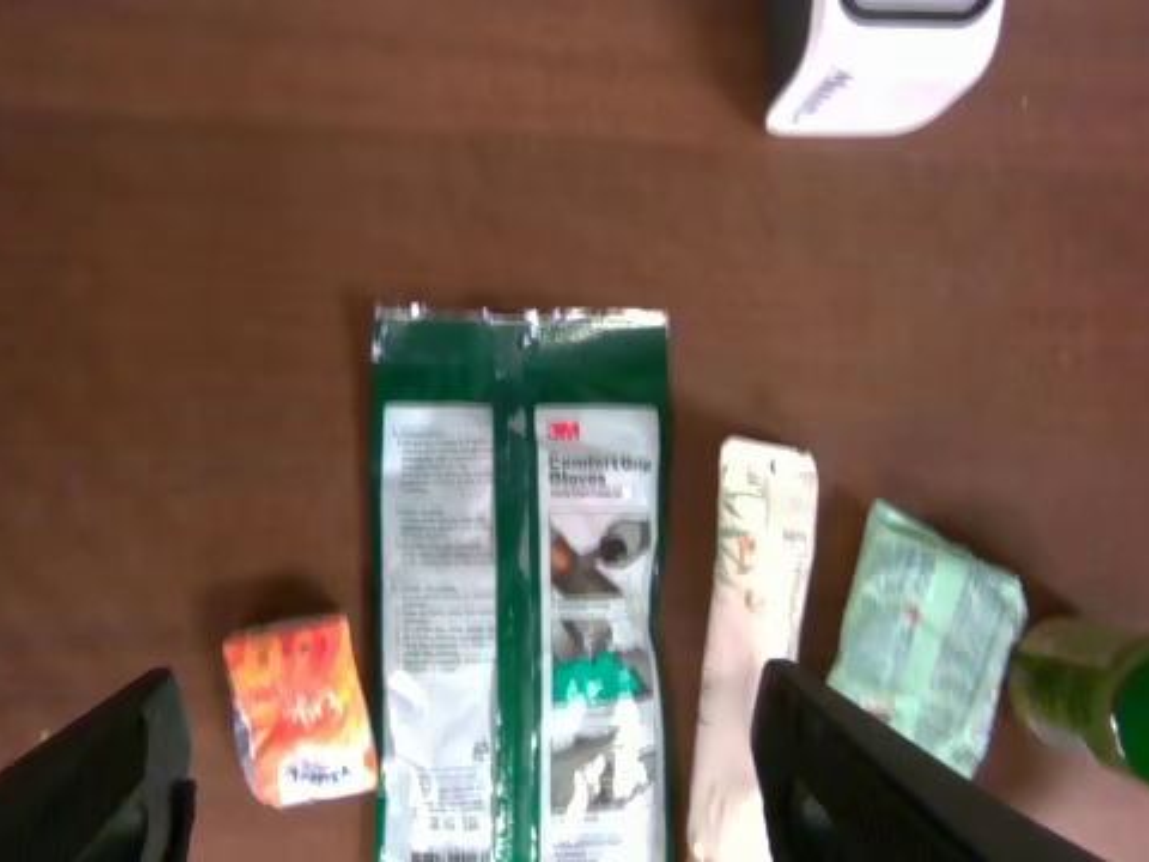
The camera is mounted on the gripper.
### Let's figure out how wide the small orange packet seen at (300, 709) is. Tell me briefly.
About 5.5 cm, judging by the image.

